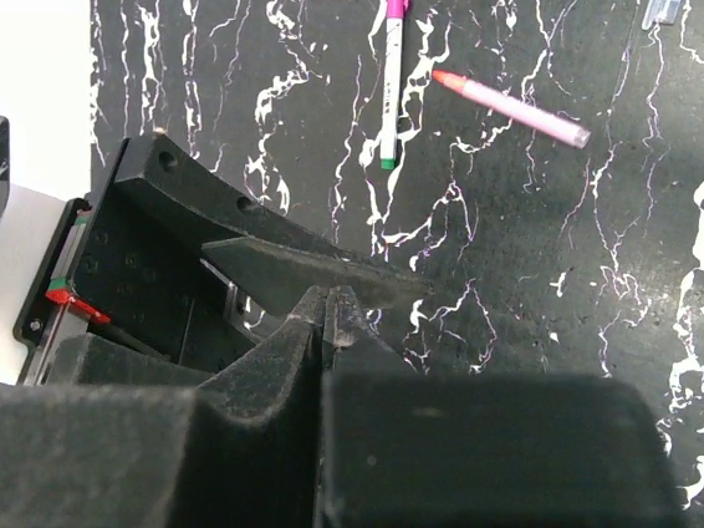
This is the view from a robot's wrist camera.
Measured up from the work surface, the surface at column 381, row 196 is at 0.0 centimetres.
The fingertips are 22.4 centimetres off the work surface.
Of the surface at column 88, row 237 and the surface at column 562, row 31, the surface at column 88, row 237 is higher.
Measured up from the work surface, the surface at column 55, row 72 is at 2.0 centimetres.
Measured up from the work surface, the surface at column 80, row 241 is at 25.3 centimetres.
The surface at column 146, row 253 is 23.1 centimetres above the work surface.
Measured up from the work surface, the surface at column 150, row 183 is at 23.3 centimetres.
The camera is 34.0 centimetres above the work surface.
